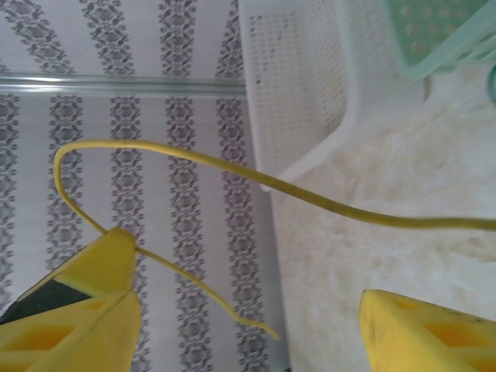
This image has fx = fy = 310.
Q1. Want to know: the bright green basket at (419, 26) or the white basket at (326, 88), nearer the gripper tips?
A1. bright green basket

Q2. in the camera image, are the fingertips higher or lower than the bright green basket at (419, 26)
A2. lower

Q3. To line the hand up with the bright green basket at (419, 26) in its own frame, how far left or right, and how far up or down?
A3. 0.123 m to the right / 0.083 m up

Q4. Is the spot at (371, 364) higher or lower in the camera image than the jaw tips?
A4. lower

